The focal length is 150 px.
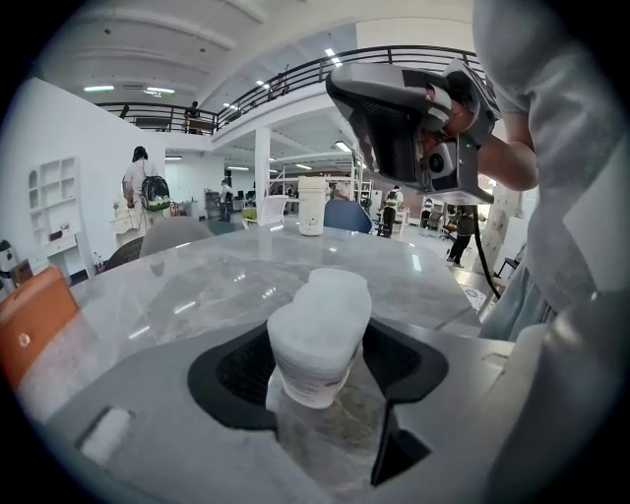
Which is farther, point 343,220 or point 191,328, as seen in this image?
point 343,220

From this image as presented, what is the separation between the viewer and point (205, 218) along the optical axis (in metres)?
4.91

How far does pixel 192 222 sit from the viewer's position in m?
0.57

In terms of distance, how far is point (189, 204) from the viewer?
13.622ft

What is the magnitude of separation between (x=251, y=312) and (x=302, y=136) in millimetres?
5011

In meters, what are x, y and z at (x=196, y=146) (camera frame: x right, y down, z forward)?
(-3.578, -2.983, 3.160)

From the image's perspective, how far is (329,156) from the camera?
241.6cm

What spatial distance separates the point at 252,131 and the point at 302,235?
385.6 centimetres

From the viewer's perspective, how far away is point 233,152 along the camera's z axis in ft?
14.63

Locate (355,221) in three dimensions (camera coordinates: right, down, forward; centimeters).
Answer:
(32.3, -21.0, 122.2)

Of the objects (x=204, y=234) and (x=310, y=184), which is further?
(x=204, y=234)

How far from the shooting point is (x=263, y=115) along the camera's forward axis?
251.5 centimetres

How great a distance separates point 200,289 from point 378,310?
272 mm

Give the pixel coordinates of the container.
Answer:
(321,321)

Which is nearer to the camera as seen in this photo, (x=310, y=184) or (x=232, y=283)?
(x=232, y=283)

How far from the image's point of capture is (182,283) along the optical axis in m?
0.20

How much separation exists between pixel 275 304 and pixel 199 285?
0.467 ft

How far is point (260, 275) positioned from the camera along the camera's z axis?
25.7 cm
